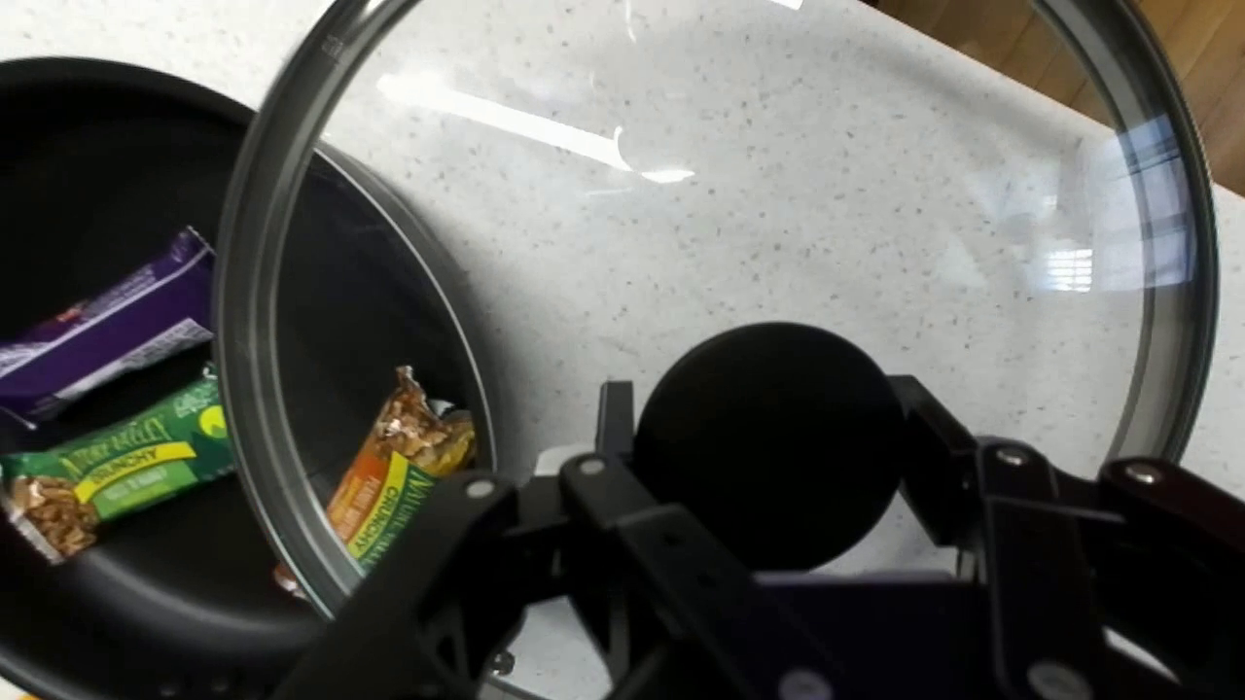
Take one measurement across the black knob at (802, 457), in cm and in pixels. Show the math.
Real span ~ 5.5 cm
Edge pixels: (677, 361), (880, 517)
Span in the image = sqrt((880 - 677)**2 + (517 - 361)**2) = 256 px
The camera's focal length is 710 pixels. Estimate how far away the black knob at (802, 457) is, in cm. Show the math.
Depth = focal length * real span / span in the image = 710 * 5.5 / 256 = 15.3 cm
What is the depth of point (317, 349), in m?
0.314
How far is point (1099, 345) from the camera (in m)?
0.287
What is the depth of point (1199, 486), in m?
0.113
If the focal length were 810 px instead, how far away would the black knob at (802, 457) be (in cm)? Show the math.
Depth = focal length * real span / span in the image = 810 * 5.5 / 256 = 17.4 cm
